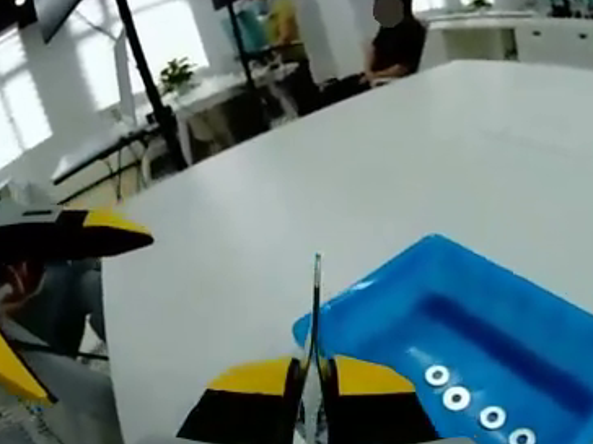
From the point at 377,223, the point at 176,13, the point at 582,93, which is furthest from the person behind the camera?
the point at 176,13

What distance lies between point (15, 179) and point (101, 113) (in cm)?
142.5

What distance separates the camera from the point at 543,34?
1742 millimetres

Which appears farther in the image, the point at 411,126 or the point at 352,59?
the point at 352,59

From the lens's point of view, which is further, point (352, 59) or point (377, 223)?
point (352, 59)

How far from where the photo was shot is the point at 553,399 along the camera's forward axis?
0.464 ft

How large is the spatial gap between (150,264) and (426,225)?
33.2 centimetres

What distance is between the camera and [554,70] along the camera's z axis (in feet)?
2.22

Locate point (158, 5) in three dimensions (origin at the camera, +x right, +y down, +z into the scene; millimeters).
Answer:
(-1718, -2588, 3330)

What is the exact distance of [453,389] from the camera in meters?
0.18

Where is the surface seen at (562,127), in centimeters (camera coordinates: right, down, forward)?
(42.1, -14.0, 40.8)

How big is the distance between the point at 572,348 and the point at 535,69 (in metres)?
0.92

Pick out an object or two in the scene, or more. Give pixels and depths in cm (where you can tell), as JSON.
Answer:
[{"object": "blue container", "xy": [502, 352], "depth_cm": 18.4}, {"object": "tweezers", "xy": [315, 327]}]

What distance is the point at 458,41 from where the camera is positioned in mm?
2650

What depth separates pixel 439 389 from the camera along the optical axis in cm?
18.2

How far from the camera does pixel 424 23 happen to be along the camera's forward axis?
1706 millimetres

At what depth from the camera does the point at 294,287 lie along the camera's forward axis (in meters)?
0.31

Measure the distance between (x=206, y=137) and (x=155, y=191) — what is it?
97.63 inches
